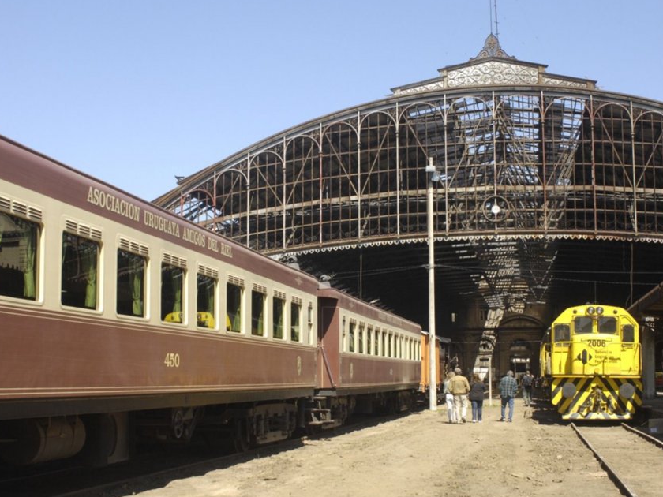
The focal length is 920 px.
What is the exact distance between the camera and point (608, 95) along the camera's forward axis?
43.6 meters

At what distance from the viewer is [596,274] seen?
54676 millimetres

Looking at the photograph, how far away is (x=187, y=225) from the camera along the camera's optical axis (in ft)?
39.6

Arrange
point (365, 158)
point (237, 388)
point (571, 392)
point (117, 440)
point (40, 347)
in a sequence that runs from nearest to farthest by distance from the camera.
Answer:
point (40, 347) → point (117, 440) → point (237, 388) → point (571, 392) → point (365, 158)

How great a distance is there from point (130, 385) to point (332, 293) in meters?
9.65

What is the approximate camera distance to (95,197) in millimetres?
9750

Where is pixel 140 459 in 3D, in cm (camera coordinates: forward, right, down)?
(1435, -296, 328)

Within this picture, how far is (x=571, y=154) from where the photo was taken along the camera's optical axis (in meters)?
44.9

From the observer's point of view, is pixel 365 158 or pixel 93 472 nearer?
pixel 93 472

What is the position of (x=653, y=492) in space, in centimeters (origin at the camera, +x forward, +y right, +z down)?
(1133, 395, 300)

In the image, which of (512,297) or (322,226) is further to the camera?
(512,297)

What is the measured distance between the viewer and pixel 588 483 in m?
12.2

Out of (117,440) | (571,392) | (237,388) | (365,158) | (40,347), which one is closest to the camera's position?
(40,347)

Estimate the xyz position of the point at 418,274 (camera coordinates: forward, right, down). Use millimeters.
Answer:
(54984, 5197, 1528)

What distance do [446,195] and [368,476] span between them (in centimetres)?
3175

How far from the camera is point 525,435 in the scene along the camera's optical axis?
20685 millimetres

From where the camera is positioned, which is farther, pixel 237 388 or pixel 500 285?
pixel 500 285

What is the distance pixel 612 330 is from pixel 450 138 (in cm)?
2305

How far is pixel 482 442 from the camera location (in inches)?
727

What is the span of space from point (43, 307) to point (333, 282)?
1801 inches

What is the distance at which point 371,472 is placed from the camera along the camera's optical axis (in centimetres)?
1307

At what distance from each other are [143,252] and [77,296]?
1632mm

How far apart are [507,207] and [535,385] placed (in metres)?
16.1
